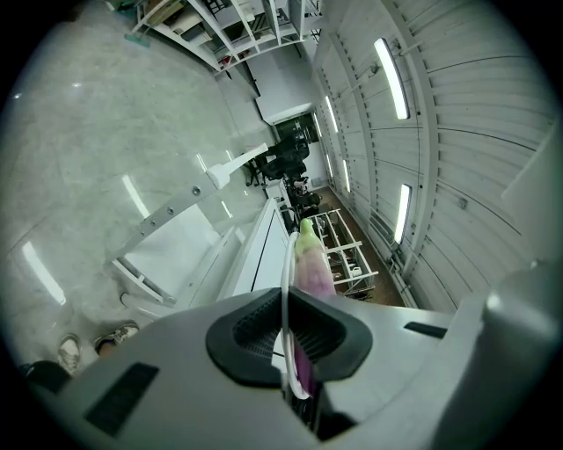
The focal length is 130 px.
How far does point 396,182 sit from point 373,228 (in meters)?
1.666

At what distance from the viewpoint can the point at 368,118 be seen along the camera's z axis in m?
2.406

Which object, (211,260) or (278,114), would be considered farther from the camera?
(278,114)

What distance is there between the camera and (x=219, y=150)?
5.405ft

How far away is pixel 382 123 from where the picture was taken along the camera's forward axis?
204.6 cm

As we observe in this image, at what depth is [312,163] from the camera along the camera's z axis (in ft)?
17.167

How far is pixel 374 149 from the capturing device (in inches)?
109.12

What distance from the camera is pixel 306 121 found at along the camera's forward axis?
4.375 m

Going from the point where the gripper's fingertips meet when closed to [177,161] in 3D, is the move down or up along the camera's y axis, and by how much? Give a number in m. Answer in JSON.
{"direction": "up", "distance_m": 0.614}

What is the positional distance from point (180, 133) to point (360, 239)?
502.6cm

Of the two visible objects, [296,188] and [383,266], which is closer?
[383,266]

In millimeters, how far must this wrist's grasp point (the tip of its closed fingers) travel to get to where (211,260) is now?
483

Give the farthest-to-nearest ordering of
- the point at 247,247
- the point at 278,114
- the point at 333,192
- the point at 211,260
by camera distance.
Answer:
the point at 333,192 > the point at 278,114 > the point at 211,260 > the point at 247,247

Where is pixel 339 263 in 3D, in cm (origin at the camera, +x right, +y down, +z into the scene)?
(166.4, 115.9, 361.6)

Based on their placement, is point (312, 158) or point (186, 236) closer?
point (186, 236)

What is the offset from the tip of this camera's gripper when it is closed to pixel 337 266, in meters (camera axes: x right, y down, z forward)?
(1.572, 1.202, 3.489)

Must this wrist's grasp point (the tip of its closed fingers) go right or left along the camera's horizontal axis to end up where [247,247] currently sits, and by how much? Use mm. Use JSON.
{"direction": "left", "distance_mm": 96}

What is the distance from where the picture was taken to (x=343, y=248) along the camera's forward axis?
11.066 feet

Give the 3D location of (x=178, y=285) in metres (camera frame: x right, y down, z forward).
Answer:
(-0.389, 0.230, 0.394)

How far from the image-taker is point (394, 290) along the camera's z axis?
2.463 meters

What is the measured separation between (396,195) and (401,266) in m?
1.688

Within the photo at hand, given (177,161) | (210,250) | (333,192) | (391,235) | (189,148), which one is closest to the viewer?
(210,250)

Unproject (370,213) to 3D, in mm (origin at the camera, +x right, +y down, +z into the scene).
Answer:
(2765, -328, 3741)

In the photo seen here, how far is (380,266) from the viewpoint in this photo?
312.1cm

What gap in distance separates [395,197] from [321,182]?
3436 mm

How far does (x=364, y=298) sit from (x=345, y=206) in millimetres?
3842

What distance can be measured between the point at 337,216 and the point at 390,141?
3.296 metres
